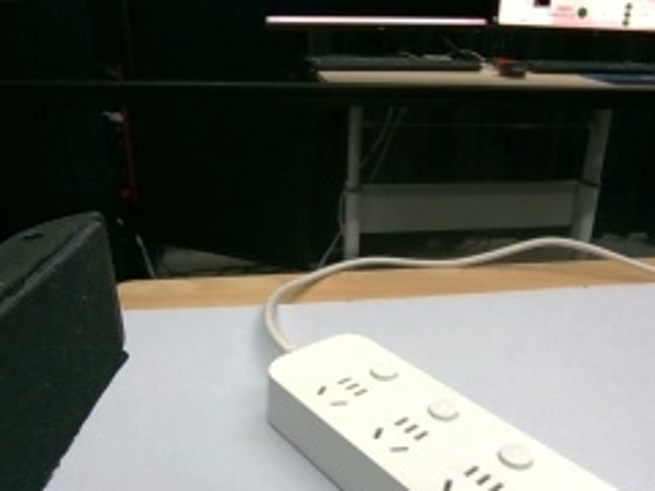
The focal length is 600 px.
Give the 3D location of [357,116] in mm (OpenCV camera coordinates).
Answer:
(85, -354, 1644)

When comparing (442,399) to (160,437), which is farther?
(160,437)

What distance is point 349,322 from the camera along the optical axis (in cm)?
43.0

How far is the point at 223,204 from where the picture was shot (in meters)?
2.072

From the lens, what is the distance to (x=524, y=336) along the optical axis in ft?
1.348

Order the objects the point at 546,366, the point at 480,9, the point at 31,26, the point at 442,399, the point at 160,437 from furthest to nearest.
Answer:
1. the point at 480,9
2. the point at 31,26
3. the point at 546,366
4. the point at 160,437
5. the point at 442,399

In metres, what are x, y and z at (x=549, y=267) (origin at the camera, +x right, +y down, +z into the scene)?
(0.219, 0.022, 0.574)

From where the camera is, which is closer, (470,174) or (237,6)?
(237,6)

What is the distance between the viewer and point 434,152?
86.38 inches

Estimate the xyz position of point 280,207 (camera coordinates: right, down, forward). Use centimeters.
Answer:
(-15.3, -12.7, 200.6)

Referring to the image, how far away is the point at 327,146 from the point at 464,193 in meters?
0.467

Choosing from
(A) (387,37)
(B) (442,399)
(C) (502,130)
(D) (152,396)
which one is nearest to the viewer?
(B) (442,399)

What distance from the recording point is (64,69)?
4.370ft

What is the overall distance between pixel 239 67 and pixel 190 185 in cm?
44.7

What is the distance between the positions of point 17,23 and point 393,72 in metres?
0.848

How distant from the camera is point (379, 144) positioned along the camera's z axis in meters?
2.165

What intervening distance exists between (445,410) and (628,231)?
2581mm

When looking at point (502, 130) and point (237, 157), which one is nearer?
point (237, 157)

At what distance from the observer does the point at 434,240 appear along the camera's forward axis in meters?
2.201

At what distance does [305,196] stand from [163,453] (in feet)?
5.494

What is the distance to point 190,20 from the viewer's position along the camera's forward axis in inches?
73.18

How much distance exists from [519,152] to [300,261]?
0.919 meters

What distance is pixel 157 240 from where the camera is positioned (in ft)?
7.230
